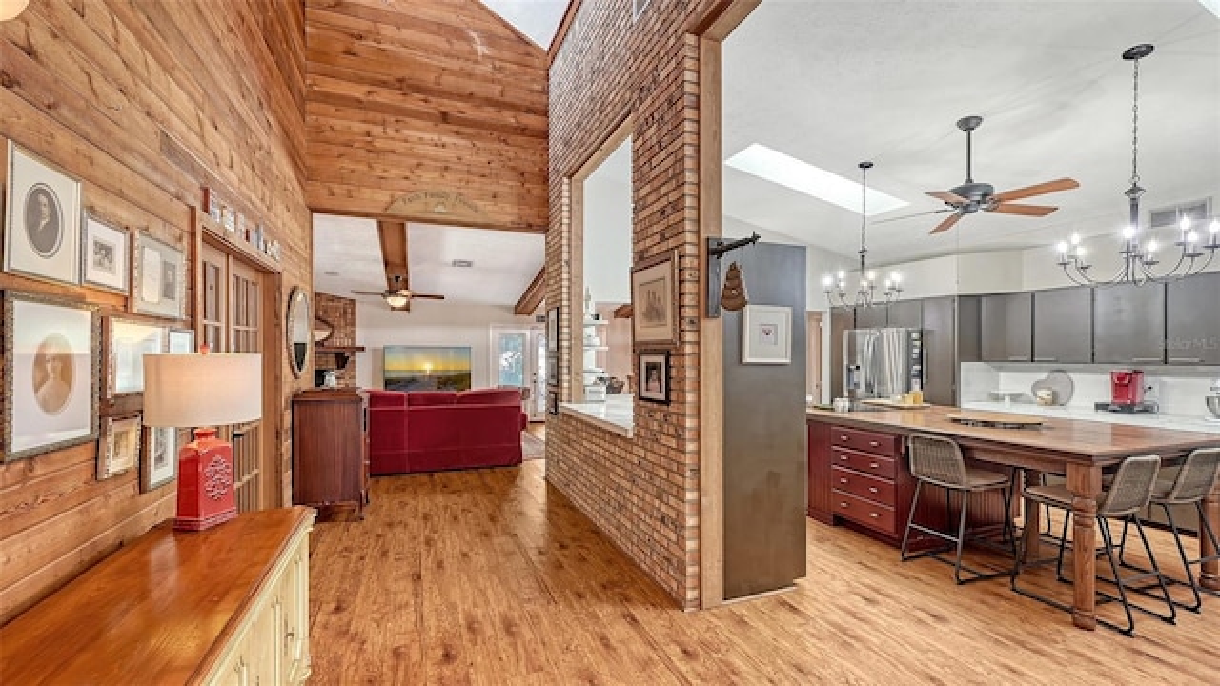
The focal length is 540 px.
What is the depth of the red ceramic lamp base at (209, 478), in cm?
178.0
